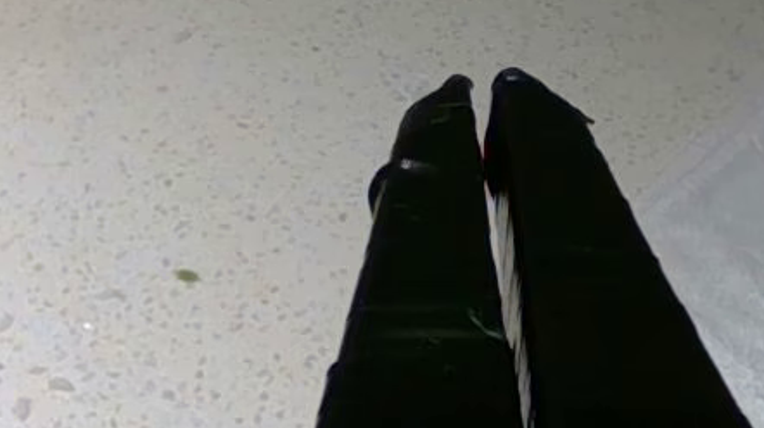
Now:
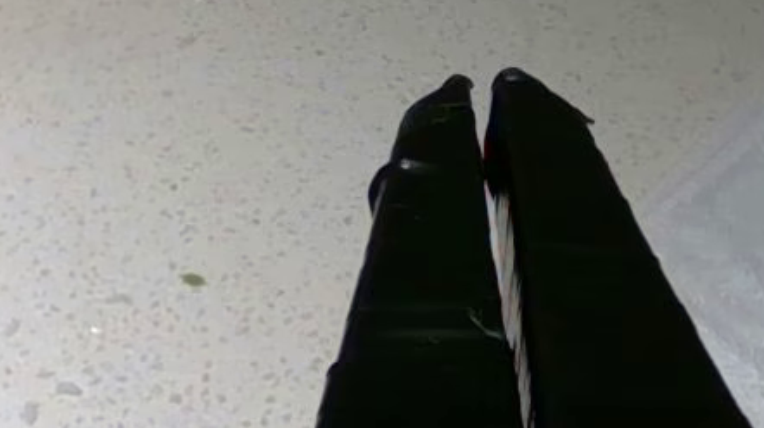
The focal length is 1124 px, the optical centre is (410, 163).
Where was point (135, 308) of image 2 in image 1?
[129, 303]
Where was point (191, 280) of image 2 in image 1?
[184, 276]
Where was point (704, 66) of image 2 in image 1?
[700, 65]
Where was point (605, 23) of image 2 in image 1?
[602, 21]
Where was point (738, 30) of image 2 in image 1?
[735, 29]
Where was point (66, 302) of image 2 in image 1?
[59, 298]
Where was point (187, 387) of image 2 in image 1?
[180, 383]
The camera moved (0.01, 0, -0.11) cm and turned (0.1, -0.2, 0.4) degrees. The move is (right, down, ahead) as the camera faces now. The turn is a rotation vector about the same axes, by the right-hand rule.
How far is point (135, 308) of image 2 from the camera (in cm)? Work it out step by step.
Match in image 1: (129, 303)
Lens distortion: small
Corrected for the turn = (129, 303) rotated by (-0.1, 0.2, -0.4) degrees = (134, 307)
Disparity in x = 134 - 135 = -1 px, too small to triangulate
Estimated depth ≈ 37.8 cm
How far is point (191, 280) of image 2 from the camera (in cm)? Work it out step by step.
Match in image 1: (184, 276)
Lens distortion: small
Corrected for the turn = (184, 276) rotated by (-0.1, 0.2, -0.4) degrees = (189, 279)
Disparity in x = 189 - 191 = -2 px, too small to triangulate
Estimated depth ≈ 38.6 cm
